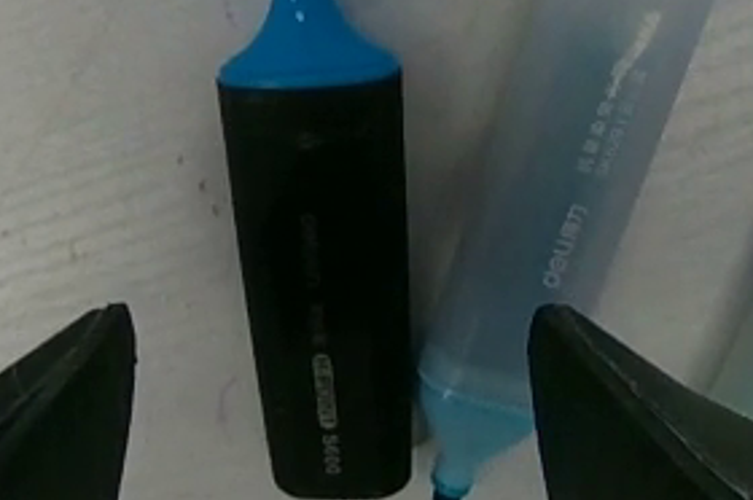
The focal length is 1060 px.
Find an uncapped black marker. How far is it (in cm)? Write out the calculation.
Position in the image: (318, 275)
Opposite edges: (231, 201), (403, 190)
Apparent span = √((403 - 231)² + (201 - 190)²) = 172 px
Physical span ≈ 2.6 cm
Depth = focal length × physical span / apparent span = 1060 × 2.6 / 172 = 16.0 cm
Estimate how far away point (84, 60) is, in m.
0.17
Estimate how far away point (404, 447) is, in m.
0.18
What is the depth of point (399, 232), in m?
0.16
